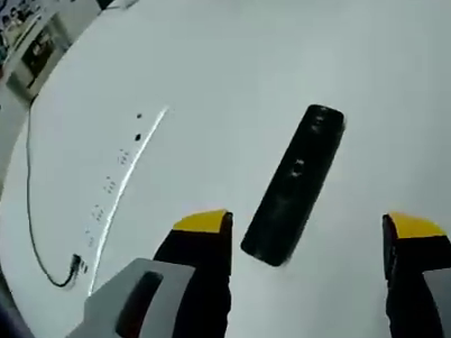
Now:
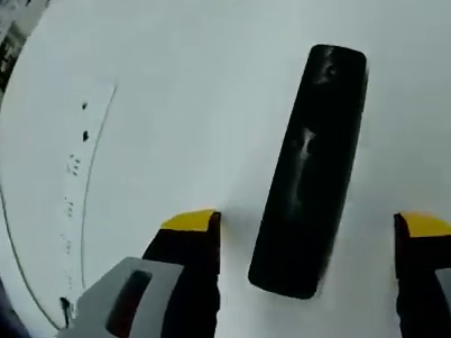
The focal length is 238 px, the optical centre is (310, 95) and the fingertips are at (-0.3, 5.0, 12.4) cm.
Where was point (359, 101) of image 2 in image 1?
[334, 144]
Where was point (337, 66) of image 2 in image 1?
[322, 120]
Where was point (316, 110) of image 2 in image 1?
[306, 146]
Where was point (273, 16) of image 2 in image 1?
[293, 71]
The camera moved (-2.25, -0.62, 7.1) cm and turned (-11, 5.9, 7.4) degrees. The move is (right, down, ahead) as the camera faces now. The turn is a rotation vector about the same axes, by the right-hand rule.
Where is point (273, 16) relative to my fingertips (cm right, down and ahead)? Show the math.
Same point in image 1: (293, 71)
Lens distortion: too large to triangulate
Depth by eye ≈ 18.8 cm
Right of the camera ≈ -3.1 cm
Down from the camera ≈ -6.6 cm
From the fingertips = (right, down, depth) − fingertips = (-3.1, -6.6, 18.8) − (-0.3, 5.0, 12.4) = (-2.8, -11.6, 6.4) cm
Is that point where the fingertips would close? no
